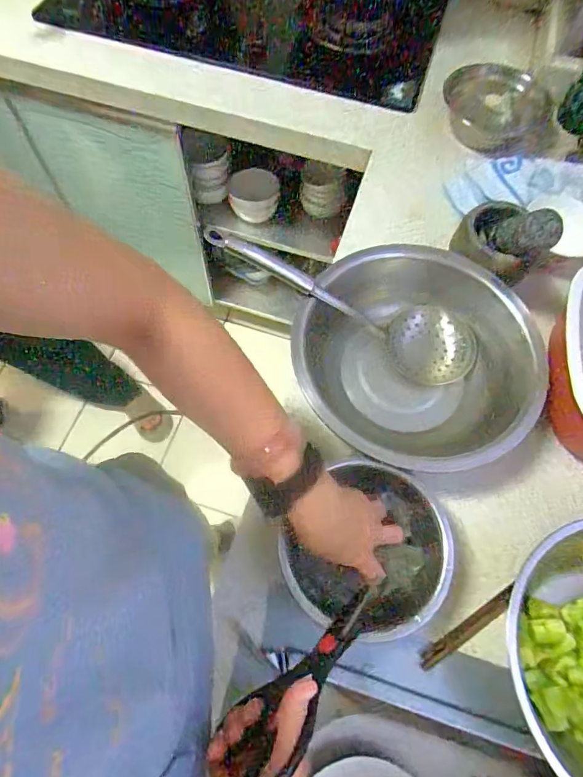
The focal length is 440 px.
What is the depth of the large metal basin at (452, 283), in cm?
53.1
